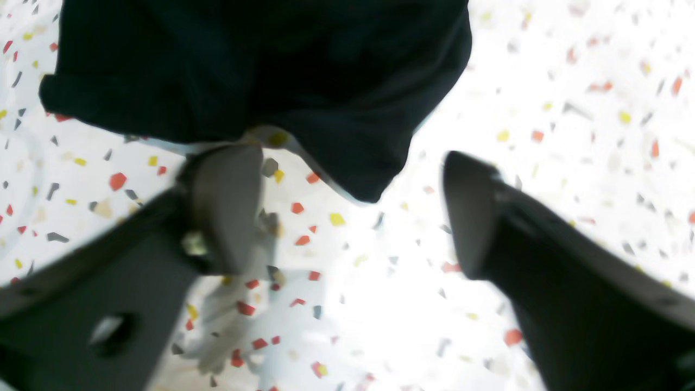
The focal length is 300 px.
The depth of the spot at pixel (x=305, y=215) is 216 mm.
The distance between the lens and the spot at pixel (x=240, y=92) is 198 mm.
The estimated depth of the spot at pixel (x=45, y=19) from the camera is 228 mm.
Seen from the camera, the spot at pixel (x=618, y=122) lies at a depth of 215 mm.
